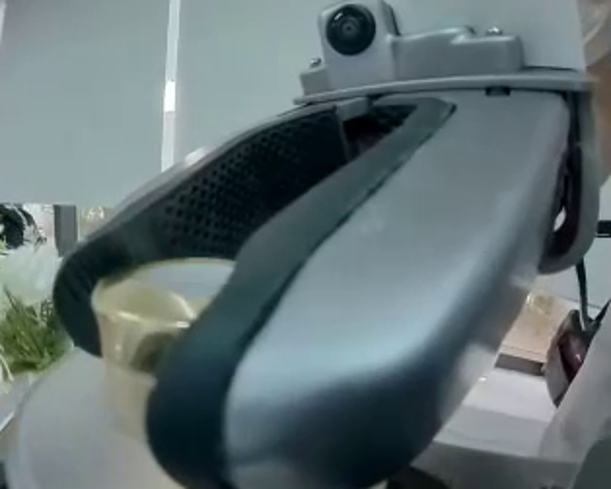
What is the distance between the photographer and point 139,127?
1.12 m

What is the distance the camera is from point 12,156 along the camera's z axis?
1295 mm

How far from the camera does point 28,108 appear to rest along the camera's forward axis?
1.23m

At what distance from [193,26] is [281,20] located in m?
0.37

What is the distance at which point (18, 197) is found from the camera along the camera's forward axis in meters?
1.32

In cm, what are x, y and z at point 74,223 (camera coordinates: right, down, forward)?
(-136.2, -17.2, 140.2)

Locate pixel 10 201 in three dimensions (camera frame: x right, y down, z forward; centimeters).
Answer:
(-196.6, -38.2, 133.8)

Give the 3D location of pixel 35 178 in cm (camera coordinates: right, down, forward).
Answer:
(-157.8, -47.8, 126.8)

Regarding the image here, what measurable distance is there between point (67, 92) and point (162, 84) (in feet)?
2.24

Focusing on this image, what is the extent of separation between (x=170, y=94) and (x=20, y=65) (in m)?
1.40

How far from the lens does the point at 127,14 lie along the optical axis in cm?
106.6

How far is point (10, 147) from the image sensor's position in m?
1.29

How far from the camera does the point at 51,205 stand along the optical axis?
4.329ft

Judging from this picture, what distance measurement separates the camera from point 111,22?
3.546 feet

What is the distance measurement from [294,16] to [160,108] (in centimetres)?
64.4

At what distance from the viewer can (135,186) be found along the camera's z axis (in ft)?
3.79
